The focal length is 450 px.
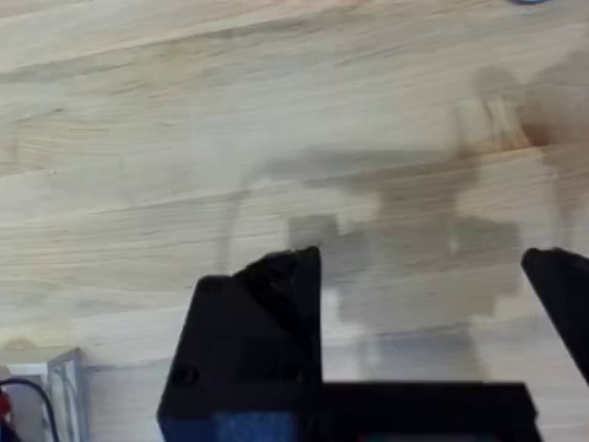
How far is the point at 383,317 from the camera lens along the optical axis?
37.8 centimetres

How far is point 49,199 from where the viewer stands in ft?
1.38

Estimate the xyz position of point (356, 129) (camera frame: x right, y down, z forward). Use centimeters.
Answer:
(5.3, -7.7, 37.4)

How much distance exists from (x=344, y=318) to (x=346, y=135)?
15.6cm

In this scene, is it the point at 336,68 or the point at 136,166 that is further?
the point at 136,166

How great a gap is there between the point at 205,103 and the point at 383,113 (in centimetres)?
15.3

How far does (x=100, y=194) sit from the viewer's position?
1.353 feet

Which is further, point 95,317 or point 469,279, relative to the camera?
point 95,317

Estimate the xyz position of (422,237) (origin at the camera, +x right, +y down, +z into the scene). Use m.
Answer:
(0.108, 0.014, 0.370)

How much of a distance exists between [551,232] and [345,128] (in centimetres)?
19.0

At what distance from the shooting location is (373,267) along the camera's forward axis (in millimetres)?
377

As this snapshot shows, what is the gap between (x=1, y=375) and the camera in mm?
390

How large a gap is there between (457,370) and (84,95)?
1.326 feet

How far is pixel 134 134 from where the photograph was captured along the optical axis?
405 mm

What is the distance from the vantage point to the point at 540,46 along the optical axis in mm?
348

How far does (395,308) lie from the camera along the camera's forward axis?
14.80 inches

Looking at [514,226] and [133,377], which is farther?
[133,377]

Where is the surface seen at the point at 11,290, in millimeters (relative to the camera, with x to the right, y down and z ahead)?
(-261, 64, 430)

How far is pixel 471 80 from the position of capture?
1.173ft

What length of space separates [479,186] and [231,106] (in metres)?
0.22

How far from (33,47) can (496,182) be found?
16.54 inches
